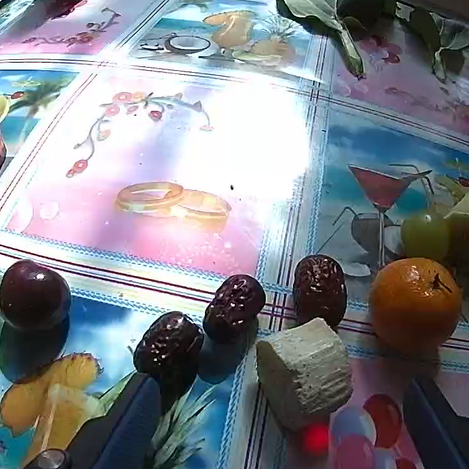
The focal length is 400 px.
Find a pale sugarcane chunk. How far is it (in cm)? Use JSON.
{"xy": [304, 373], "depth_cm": 11.5}
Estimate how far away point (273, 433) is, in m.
0.13
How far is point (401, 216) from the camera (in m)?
0.19
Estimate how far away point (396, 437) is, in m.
0.14
